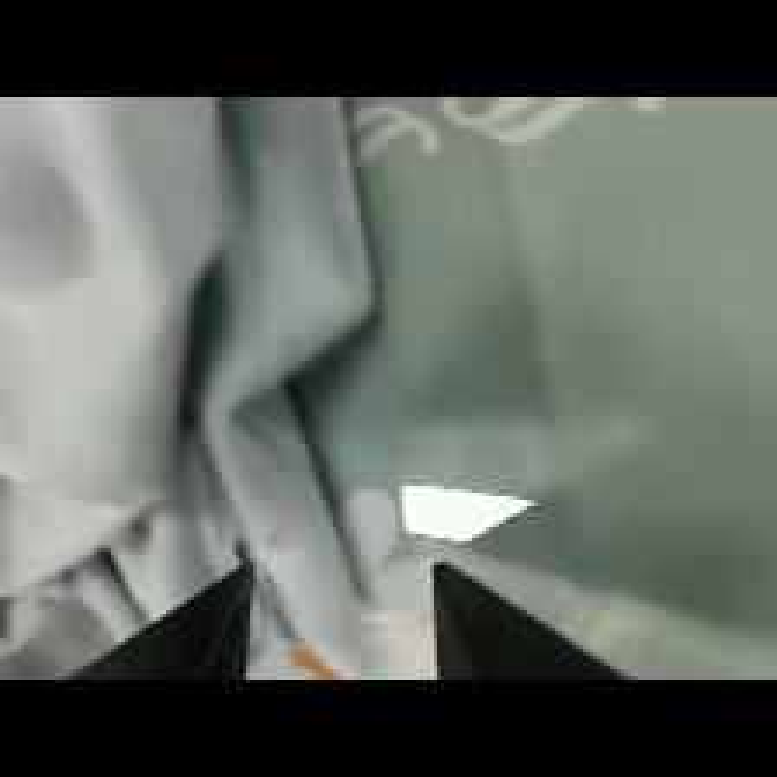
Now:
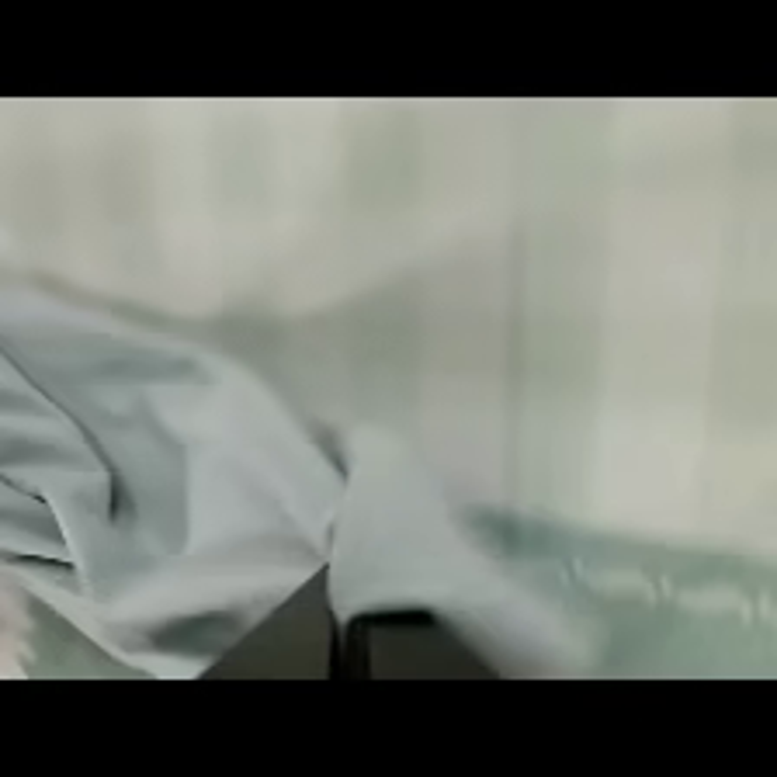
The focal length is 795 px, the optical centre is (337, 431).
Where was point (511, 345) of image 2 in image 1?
out of view
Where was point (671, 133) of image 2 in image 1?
out of view
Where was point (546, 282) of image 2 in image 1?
out of view
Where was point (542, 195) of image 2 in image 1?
out of view
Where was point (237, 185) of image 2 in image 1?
out of view
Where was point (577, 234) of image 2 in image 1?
out of view
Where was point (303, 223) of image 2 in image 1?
out of view
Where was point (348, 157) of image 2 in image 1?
out of view
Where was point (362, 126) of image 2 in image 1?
out of view
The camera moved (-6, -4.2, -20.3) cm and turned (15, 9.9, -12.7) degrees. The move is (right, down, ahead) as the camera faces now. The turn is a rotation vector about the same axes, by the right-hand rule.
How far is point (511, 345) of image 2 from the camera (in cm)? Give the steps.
In image 1: out of view, so can't triangulate
Depth by eye ≈ 31.8 cm
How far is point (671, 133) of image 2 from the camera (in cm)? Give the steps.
In image 1: out of view, so can't triangulate
Depth by eye ≈ 26.7 cm
